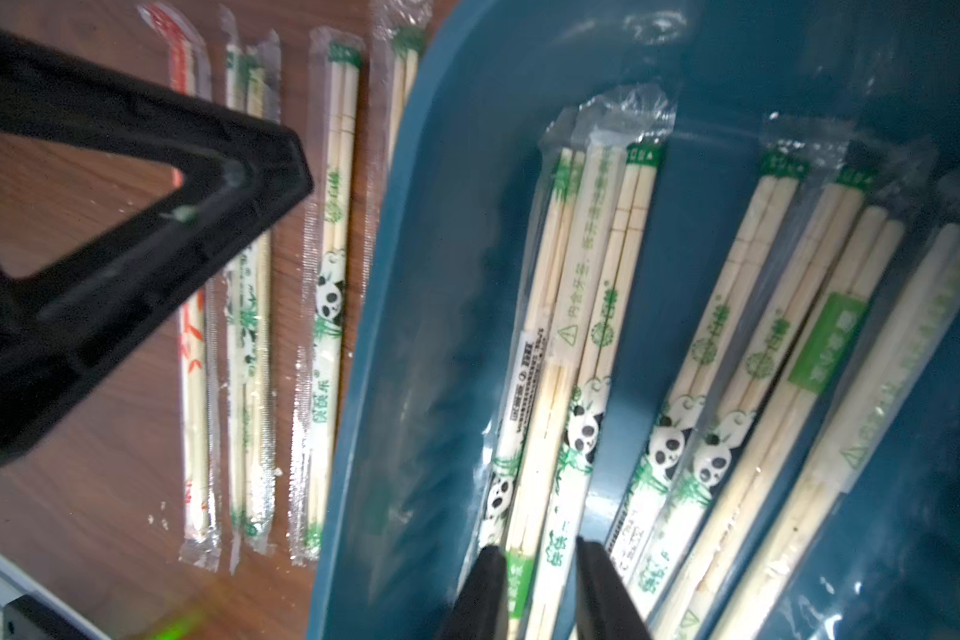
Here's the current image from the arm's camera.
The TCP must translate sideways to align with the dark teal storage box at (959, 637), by 11 cm right.
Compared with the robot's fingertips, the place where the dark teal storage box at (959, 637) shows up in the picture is lower.
